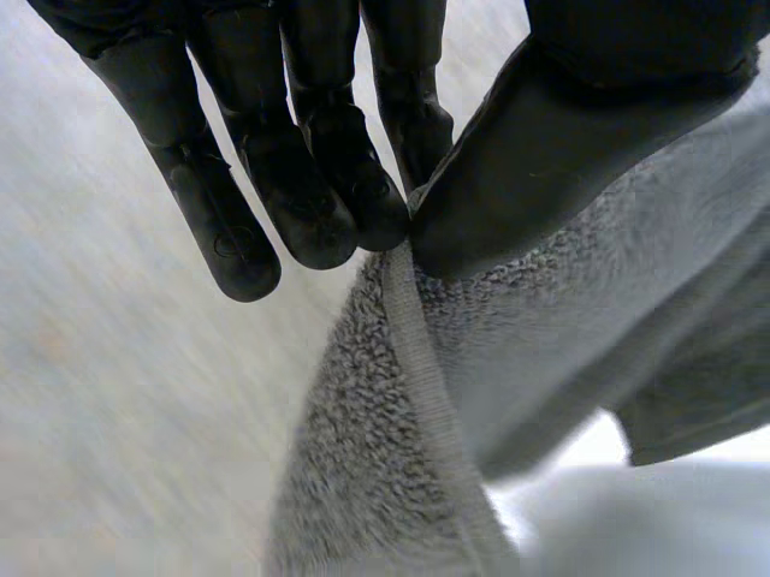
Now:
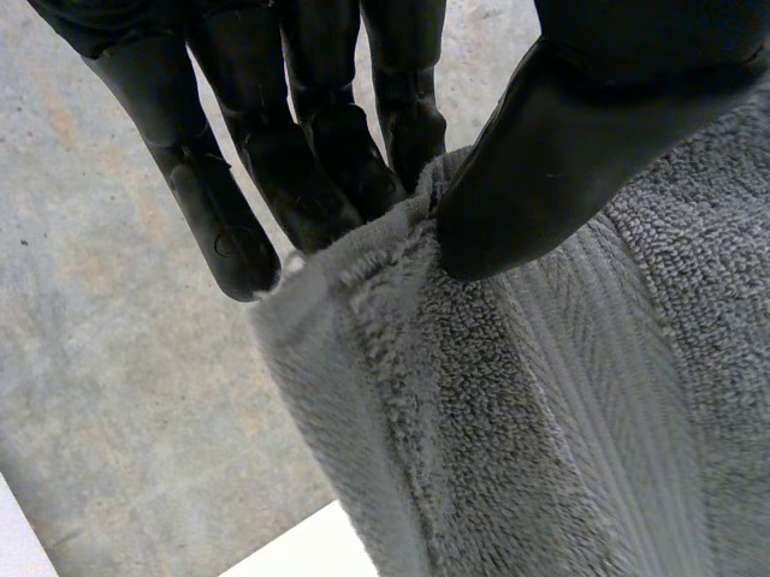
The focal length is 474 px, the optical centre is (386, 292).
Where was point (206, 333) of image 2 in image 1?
[39, 491]
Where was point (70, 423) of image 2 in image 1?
out of view
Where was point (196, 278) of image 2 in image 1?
[32, 414]
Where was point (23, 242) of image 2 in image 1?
out of view
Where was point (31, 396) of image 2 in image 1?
out of view
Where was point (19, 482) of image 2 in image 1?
out of view
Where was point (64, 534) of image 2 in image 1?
out of view
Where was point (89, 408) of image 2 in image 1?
out of view
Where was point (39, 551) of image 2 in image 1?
out of view
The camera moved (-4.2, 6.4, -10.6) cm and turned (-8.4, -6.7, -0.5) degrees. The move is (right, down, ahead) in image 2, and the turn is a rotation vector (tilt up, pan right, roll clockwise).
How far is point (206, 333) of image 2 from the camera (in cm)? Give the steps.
In image 1: (39, 491)
Lens distortion: small
Without the rotation = (39, 491) rotated by (8.4, 6.7, 0.5) degrees = (130, 400)
Disparity in x = 130 - 206 = -76 px
Pixels from centre = 130 - 386 = -256 px
Depth = (focal length · move right - pixels from centre · move ahead) / disparity = (474 · (-4.2) - (-256) · (-10.6)) / (-76) = (-1990.8 - 2713.6) / (-76) = -4704.4 / (-76) = 61.9 cm
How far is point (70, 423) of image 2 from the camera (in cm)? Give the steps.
In image 1: out of view, so can't triangulate
Depth ≈ 55.0 cm
